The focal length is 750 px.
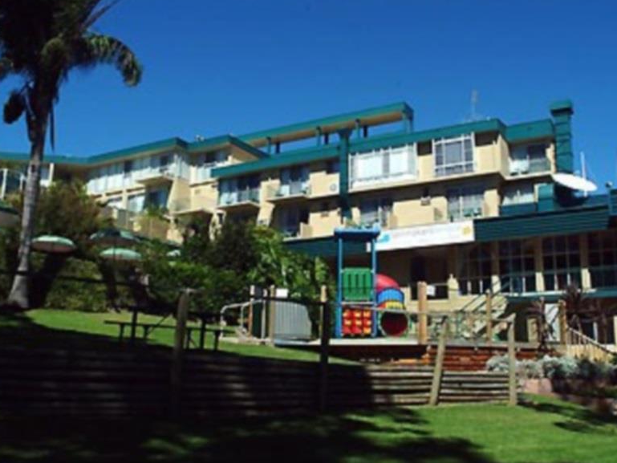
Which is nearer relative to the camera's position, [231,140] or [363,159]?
[363,159]

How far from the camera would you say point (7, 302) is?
22.5 metres

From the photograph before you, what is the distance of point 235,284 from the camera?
2928cm

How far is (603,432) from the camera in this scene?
1021cm

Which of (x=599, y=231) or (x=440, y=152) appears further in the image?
(x=440, y=152)

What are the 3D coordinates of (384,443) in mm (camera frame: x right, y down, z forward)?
(792, 2201, 7837)

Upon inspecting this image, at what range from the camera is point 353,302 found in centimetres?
2526

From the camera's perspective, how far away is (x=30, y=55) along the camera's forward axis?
23372mm

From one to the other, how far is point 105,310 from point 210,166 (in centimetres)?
3372

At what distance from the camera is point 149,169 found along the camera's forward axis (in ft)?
198

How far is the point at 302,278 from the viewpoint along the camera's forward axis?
34370 mm

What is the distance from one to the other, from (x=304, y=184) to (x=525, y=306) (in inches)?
764

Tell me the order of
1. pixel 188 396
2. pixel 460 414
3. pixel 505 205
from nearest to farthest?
pixel 188 396 < pixel 460 414 < pixel 505 205

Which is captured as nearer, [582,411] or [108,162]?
[582,411]

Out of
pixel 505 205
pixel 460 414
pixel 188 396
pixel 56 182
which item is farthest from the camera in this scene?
pixel 505 205

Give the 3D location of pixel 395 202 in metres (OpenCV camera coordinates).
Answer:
(5.27, -1.76, 45.93)

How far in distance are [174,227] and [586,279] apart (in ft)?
88.3

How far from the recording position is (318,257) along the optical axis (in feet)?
131

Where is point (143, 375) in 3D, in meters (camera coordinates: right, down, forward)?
(-1.81, 1.58, 8.26)

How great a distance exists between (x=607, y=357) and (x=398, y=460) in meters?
13.7

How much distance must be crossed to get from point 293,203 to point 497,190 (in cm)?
1403

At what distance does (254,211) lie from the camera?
52.6 metres

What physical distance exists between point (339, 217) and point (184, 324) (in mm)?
39589
